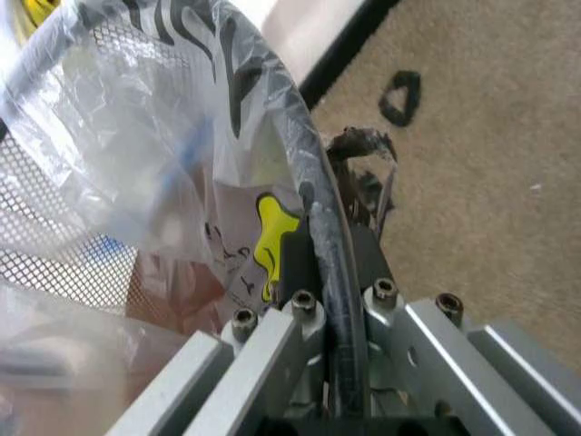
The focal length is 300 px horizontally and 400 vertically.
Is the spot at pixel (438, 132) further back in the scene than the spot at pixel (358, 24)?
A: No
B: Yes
A

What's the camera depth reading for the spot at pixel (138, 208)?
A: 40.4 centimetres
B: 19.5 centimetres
B

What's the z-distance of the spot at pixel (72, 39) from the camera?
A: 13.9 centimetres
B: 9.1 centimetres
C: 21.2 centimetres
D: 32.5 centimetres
A

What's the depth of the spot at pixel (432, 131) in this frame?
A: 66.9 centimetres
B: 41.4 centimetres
B

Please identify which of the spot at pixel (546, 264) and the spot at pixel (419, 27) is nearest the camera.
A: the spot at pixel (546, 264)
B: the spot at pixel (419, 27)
A

